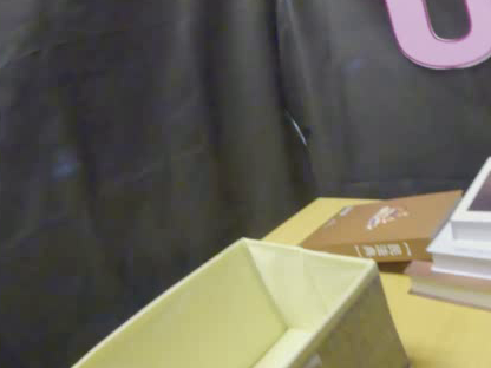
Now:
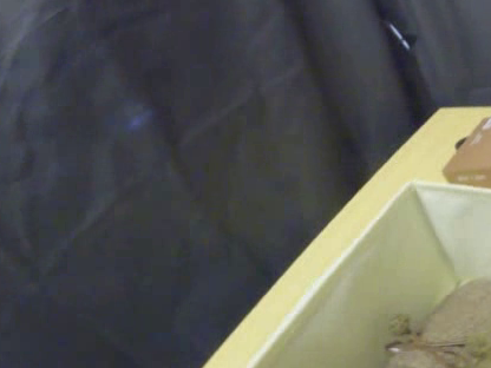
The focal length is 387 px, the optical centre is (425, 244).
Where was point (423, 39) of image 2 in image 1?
[315, 133]
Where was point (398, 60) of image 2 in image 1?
[290, 151]
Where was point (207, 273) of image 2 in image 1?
[100, 310]
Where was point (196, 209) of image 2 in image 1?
[100, 253]
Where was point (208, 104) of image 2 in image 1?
[126, 165]
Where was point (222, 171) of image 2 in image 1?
[126, 225]
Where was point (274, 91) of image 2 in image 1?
[180, 164]
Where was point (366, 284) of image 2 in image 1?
[194, 307]
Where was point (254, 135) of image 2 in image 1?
[157, 199]
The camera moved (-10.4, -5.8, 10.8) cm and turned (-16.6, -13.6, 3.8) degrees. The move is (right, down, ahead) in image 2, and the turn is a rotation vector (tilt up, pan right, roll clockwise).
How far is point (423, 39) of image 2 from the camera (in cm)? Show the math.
In image 1: (315, 133)
Lens distortion: too large to triangulate
Depth ~ 80.0 cm
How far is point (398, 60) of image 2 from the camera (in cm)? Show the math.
In image 1: (290, 151)
Lens distortion: too large to triangulate
Depth ~ 84.7 cm
